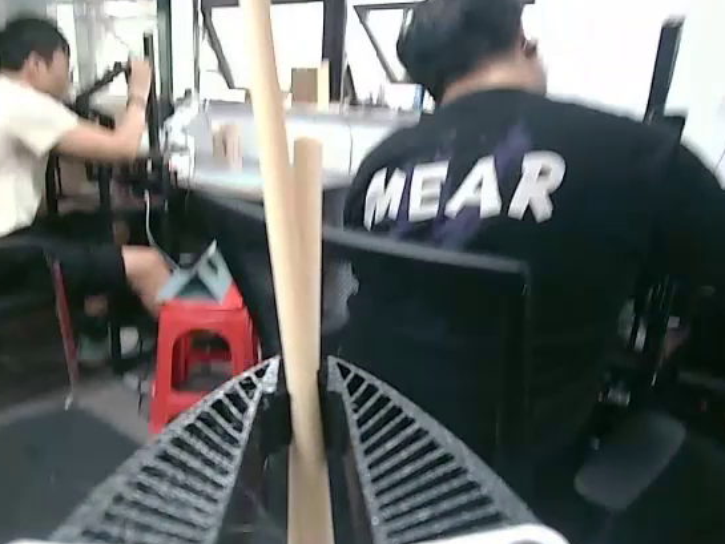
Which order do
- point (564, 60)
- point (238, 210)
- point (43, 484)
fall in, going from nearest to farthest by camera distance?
point (43, 484), point (238, 210), point (564, 60)

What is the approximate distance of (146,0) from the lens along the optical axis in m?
2.976

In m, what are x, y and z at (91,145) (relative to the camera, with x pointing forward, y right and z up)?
(1.726, -0.777, 0.362)

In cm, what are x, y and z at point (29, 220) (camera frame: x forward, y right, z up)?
(176.3, -97.4, 15.2)

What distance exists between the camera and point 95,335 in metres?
2.029

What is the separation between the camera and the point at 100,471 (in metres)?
0.522

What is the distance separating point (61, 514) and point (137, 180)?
5.374 feet

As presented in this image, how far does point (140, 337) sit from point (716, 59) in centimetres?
191.0

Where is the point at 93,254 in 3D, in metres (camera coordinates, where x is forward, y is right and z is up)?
(1.801, -0.804, 0.052)

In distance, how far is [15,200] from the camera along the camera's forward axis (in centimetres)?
171.4

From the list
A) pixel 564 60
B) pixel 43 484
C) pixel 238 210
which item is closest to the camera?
pixel 43 484

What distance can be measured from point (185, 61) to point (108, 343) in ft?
5.246

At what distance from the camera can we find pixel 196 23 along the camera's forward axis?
2.911m

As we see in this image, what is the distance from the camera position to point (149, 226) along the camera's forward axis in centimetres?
197.5

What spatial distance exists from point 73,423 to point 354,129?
1.444 metres

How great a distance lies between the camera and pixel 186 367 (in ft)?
6.036

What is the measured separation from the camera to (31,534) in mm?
450

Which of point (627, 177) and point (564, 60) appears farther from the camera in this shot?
point (564, 60)

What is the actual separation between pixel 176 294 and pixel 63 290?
1.114 feet

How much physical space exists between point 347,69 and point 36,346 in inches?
60.82

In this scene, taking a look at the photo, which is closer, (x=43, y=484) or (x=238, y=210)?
(x=43, y=484)

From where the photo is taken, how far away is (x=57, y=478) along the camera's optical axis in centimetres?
50.9
